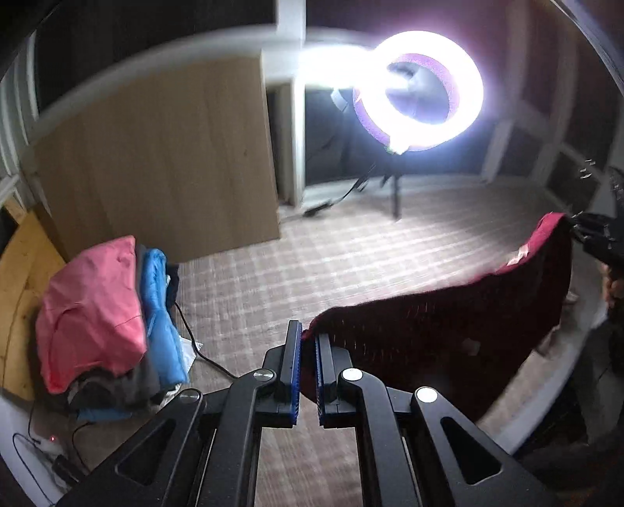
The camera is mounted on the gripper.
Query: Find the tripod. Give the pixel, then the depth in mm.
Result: x=425, y=89, 441mm
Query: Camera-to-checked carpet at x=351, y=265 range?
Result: 483mm
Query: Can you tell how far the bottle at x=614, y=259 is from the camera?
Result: I can't find the bottle in this picture.
